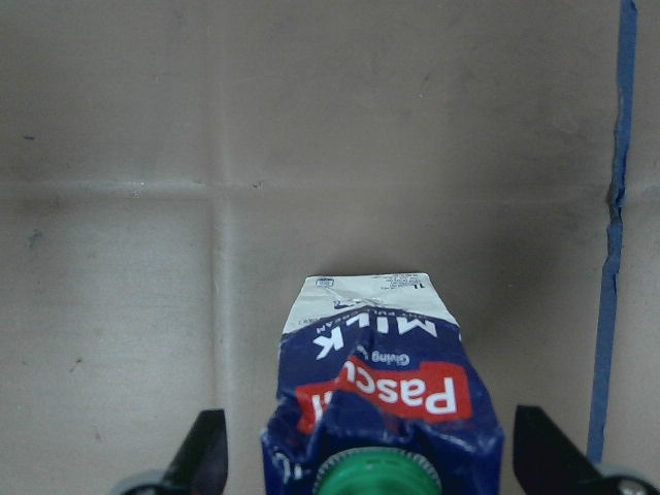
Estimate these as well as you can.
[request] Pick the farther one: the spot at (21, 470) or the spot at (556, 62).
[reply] the spot at (21, 470)
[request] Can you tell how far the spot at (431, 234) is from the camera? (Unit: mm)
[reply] 287 mm
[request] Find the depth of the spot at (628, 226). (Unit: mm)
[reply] 282 mm
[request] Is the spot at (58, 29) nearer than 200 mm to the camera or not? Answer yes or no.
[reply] no
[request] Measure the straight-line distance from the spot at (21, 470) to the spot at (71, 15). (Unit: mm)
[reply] 292 mm
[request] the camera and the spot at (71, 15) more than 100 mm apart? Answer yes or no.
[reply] yes
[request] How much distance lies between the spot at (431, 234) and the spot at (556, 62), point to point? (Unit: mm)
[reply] 120 mm
